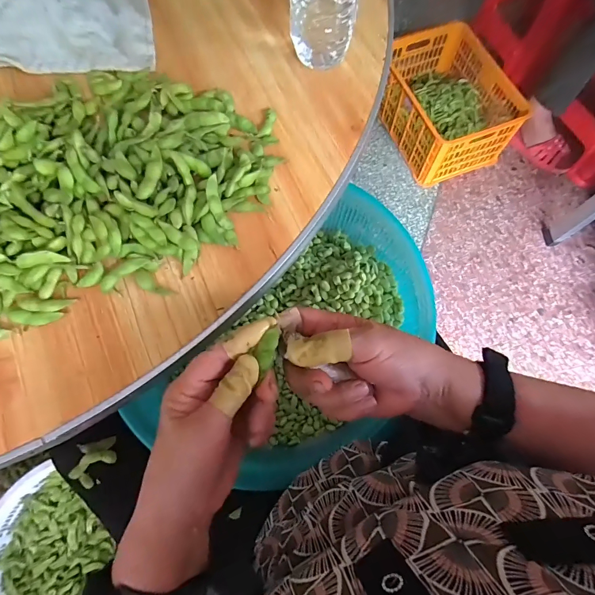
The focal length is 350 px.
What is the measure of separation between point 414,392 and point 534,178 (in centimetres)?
135.0

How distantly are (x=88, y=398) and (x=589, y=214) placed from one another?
137.0 cm

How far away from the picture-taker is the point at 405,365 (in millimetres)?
249

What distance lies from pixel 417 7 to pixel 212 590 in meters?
2.087

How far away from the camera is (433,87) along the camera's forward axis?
1.227 meters

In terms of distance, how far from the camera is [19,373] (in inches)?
11.86

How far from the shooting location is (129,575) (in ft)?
0.700

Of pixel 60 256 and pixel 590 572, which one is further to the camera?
pixel 60 256

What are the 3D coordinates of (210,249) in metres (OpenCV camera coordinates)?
(-0.082, -0.045, 0.335)

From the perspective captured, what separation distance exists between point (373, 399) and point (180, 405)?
0.138m

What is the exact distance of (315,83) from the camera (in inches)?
15.74

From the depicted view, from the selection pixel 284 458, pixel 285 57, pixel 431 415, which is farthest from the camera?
pixel 284 458

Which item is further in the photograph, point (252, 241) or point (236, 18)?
point (236, 18)

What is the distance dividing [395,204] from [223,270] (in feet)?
3.373

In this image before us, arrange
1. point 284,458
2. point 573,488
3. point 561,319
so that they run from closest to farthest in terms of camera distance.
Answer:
1. point 573,488
2. point 284,458
3. point 561,319

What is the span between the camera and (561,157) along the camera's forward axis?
1.219 metres

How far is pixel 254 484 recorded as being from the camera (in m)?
0.407

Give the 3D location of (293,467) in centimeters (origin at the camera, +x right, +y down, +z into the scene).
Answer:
(-0.5, 21.1, 44.0)

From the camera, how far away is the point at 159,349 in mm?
306

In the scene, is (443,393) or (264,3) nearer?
(443,393)

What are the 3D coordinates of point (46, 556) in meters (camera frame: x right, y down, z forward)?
(-0.493, 0.508, 0.696)

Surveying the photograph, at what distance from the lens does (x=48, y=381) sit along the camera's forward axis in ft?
0.980

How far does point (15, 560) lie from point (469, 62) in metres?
1.839
